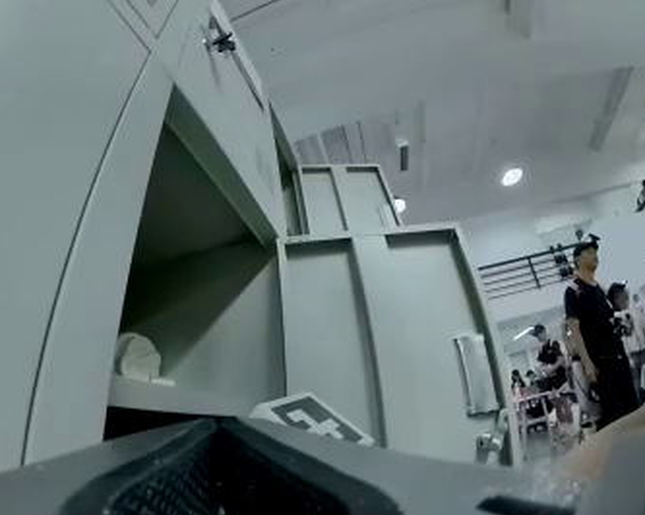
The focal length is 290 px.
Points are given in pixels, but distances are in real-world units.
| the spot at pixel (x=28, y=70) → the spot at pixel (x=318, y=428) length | 0.24m |
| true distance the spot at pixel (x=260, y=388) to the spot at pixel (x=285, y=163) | 0.69m |
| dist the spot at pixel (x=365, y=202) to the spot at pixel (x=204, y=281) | 0.56m |
